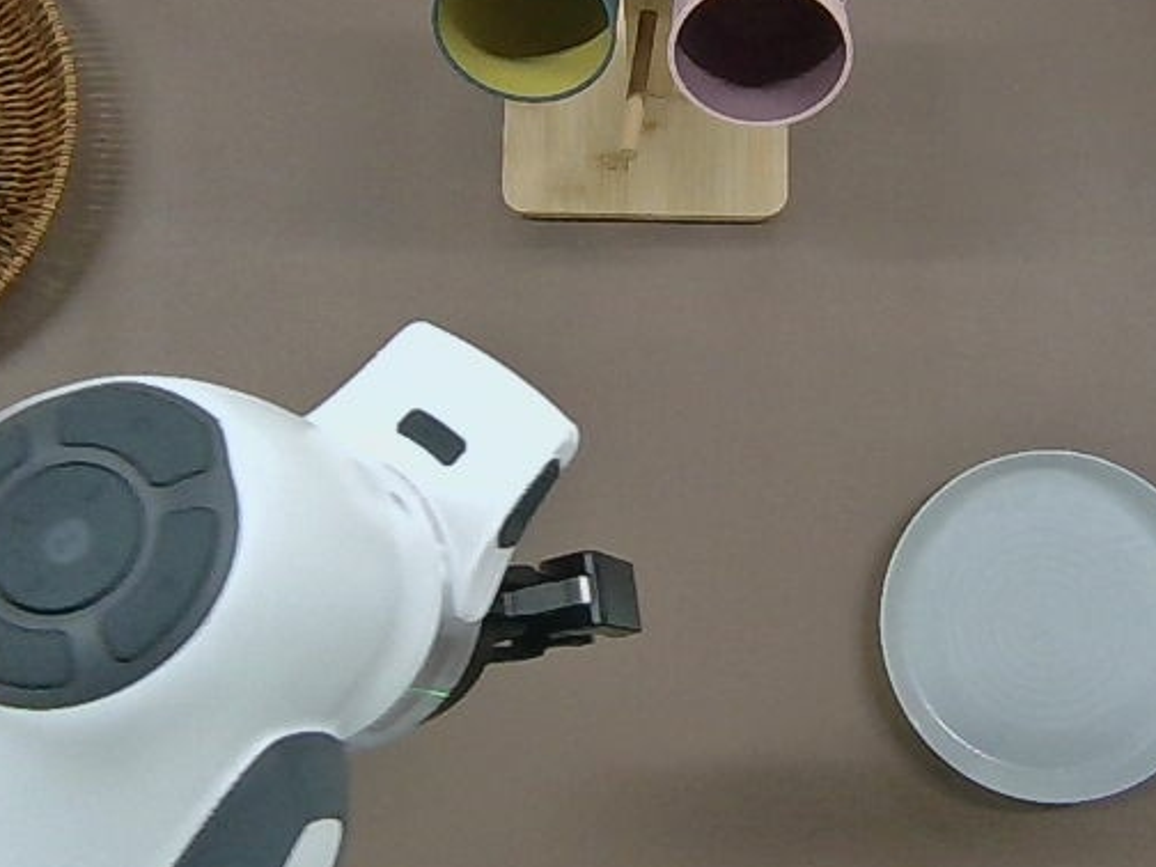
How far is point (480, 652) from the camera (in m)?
0.518
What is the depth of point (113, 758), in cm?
32.0
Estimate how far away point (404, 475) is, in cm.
46.1
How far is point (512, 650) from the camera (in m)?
0.576
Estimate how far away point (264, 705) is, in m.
0.350
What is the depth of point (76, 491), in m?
0.323
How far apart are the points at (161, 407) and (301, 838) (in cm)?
10.5
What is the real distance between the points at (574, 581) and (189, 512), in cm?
24.3
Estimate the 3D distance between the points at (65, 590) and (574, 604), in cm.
25.5
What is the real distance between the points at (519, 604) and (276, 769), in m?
0.201
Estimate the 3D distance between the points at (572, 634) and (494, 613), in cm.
7.4
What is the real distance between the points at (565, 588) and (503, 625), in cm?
2.6
